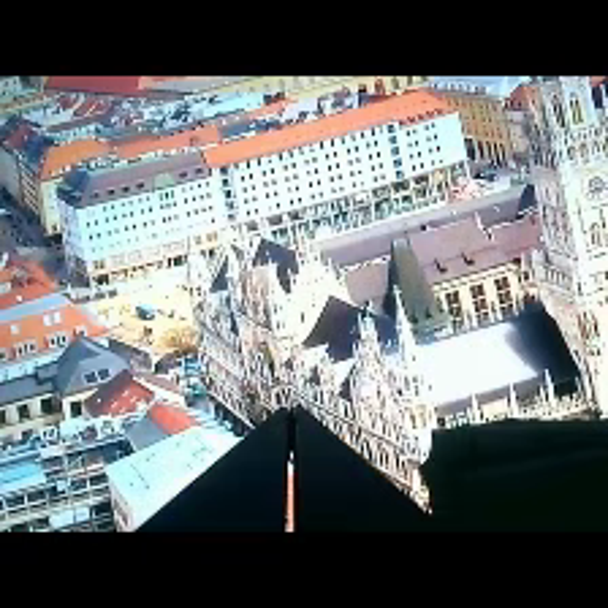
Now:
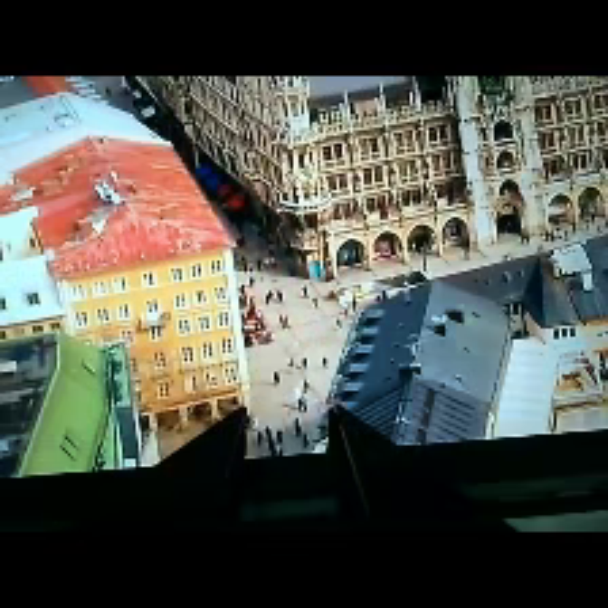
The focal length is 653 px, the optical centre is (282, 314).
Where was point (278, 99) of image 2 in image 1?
[404, 410]
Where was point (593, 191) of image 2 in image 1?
out of view
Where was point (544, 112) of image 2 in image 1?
out of view
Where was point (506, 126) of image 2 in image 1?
out of view
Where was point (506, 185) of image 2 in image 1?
out of view
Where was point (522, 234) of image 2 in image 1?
out of view
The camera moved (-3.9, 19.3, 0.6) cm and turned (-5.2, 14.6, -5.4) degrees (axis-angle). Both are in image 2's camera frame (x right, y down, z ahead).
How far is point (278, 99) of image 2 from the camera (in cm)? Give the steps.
In image 1: (404, 410)
Lens distortion: small
With the camera's turn undone = (404, 410) rotated by (5.2, -14.6, 5.4) degrees = (229, 352)
Parallax in y = 352 − 99 = 253 px
Pixels from centre = 352 − 314 = 38 px
Depth = (focal length × move down − pixels from centre × move ahead) ÷ parallax = (653 × 19.3 − 38 × 0.6) ÷ 253 = (12602.9 − 22.8) ÷ 253 = 12580.1 ÷ 253 = 49.7 cm
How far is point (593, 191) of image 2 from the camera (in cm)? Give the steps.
In image 1: out of view, so can't triangulate
Depth ≈ 51.5 cm
